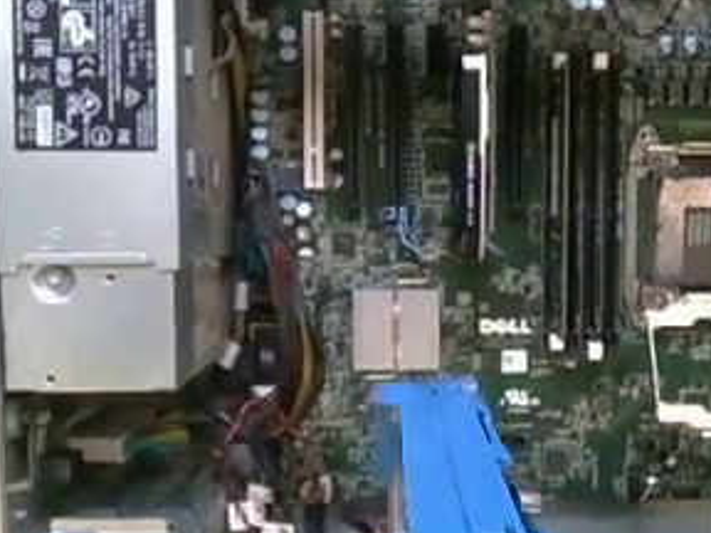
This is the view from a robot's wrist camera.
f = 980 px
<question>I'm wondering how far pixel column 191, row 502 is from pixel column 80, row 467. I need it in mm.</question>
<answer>49</answer>
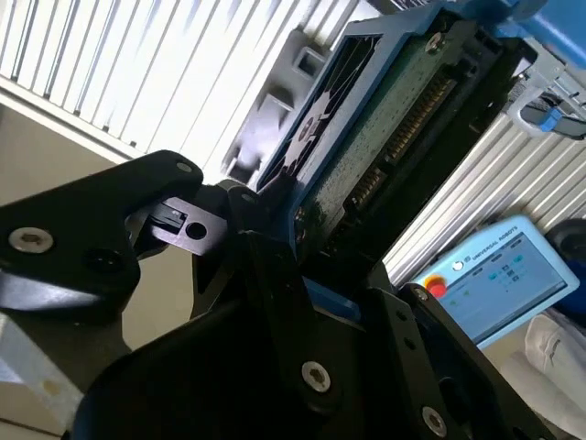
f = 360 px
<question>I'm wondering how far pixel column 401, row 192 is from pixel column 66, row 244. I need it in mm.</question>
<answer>85</answer>
